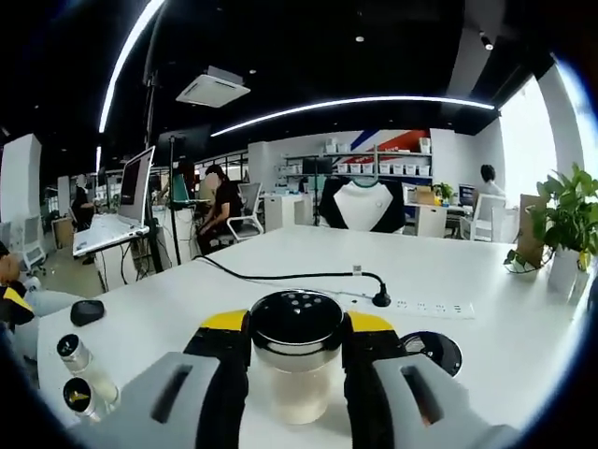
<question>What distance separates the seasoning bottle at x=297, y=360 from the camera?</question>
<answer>Roughly 8 cm.</answer>
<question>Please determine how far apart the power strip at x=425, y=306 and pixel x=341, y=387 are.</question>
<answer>approx 24 cm</answer>
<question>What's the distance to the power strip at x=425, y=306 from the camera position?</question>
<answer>Around 29 cm.</answer>
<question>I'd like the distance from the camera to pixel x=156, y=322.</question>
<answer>25 cm.</answer>
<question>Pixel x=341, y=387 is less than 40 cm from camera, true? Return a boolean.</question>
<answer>true</answer>
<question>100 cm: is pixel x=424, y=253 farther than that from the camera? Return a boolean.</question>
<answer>false</answer>
